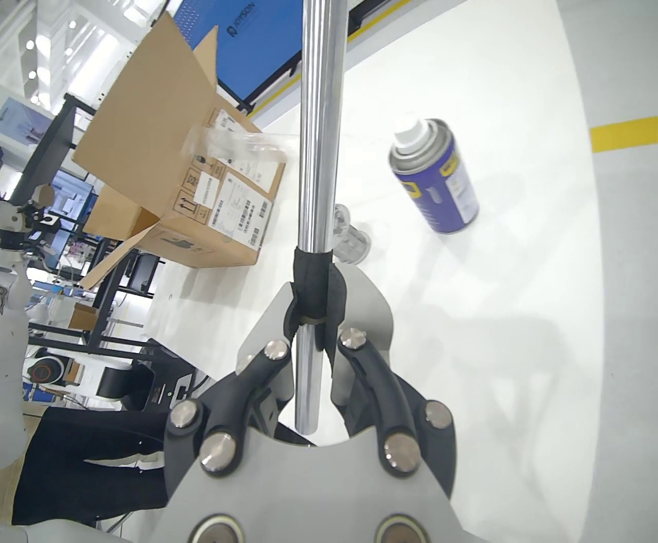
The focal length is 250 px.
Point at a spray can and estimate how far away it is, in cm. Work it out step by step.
Position in the image: (423, 157)
Endpoints: (403, 186), (463, 164)
Apparent size = √((463 - 403)² + (186 - 164)²) = 64 px
Actual size ≈ 4.3 cm
Depth = focal length · actual size / apparent size = 250 · 4.3 / 64 = 16.8 cm
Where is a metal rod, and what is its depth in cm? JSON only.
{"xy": [325, 17], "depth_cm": 7.3}
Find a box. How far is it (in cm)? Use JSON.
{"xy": [179, 204], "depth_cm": 33.8}
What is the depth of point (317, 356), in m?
0.13
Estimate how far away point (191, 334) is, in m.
0.53
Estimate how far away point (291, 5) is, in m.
1.72
